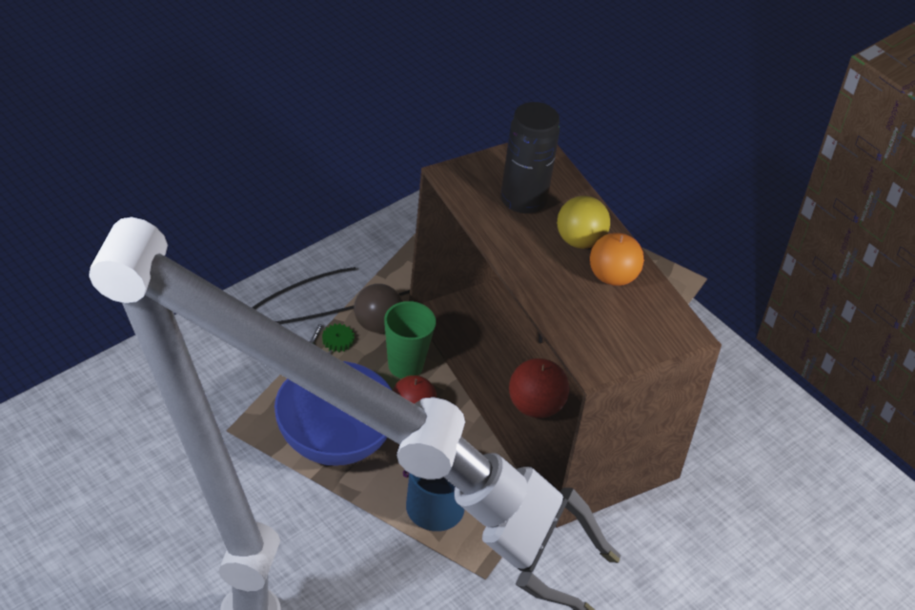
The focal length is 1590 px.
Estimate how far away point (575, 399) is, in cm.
220.9
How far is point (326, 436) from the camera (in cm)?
213.1
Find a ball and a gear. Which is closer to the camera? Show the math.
Ball: pixel (583, 221), depth: about 198.5 cm
Gear: pixel (337, 337), depth: about 224.0 cm
Depths: 198.5 < 224.0
Closer: ball
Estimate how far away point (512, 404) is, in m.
2.19
